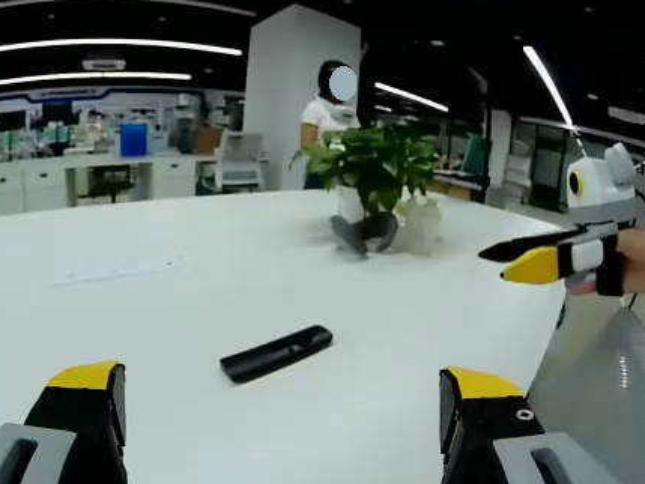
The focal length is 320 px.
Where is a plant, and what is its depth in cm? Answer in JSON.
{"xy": [385, 161], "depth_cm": 72.4}
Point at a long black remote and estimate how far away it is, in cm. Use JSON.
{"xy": [265, 358], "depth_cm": 34.8}
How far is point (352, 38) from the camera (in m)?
2.991
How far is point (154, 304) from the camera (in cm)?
45.3
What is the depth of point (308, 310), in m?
0.479
